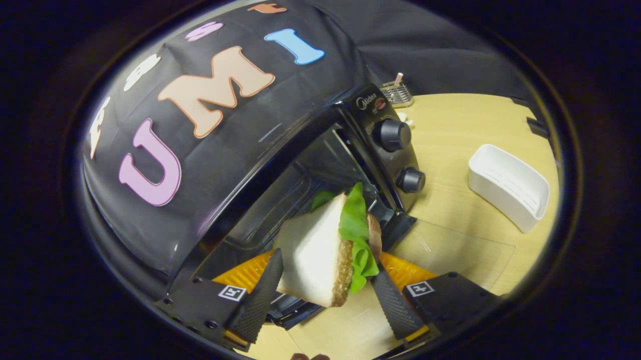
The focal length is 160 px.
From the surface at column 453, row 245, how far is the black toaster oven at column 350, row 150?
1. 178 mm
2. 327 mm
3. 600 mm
1. 178 mm
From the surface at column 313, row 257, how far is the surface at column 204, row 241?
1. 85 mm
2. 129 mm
1. 85 mm
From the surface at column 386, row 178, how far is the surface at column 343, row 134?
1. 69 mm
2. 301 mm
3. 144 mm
1. 69 mm
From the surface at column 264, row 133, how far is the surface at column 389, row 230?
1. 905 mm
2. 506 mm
2. 506 mm
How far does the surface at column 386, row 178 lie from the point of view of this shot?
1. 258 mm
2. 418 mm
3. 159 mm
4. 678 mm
3. 159 mm
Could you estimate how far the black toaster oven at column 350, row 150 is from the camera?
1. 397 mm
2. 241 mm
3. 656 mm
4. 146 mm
4. 146 mm
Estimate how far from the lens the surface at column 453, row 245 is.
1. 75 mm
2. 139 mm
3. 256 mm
2. 139 mm
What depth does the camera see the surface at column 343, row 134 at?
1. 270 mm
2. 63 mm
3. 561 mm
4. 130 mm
4. 130 mm
